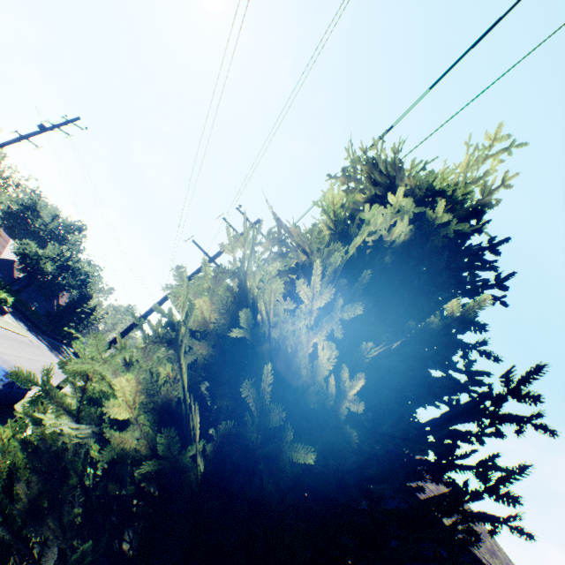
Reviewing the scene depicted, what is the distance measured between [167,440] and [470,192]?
10.5 ft

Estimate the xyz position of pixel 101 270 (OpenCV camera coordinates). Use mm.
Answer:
(-34749, -2294, 54375)

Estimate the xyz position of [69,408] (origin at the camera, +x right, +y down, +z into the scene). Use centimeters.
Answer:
(-151, 89, 200)

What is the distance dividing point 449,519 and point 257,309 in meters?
19.4

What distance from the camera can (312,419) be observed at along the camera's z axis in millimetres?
1728

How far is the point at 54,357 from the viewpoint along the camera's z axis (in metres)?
36.2

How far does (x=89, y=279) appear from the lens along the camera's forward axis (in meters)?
56.1

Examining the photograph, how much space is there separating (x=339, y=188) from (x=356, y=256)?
81cm

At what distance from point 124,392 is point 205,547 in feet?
3.49

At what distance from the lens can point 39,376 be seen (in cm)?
2242

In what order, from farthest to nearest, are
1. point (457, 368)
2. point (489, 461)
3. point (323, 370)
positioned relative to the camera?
1. point (457, 368)
2. point (489, 461)
3. point (323, 370)

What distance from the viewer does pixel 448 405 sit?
2369 millimetres

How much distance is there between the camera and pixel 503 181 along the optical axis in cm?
324

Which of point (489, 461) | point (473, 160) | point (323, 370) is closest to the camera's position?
point (323, 370)

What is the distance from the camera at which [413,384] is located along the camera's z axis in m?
2.19

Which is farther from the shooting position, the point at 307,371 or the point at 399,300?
the point at 399,300

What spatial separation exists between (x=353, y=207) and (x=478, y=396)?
103 inches

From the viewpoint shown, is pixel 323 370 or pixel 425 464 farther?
pixel 425 464

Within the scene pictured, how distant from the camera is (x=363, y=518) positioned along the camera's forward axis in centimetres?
191

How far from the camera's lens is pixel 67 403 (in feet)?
6.54

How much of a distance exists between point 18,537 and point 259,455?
1631 millimetres

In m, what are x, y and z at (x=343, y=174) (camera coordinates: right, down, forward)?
(0.88, -1.55, 4.05)

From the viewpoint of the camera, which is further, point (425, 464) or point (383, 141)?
point (383, 141)
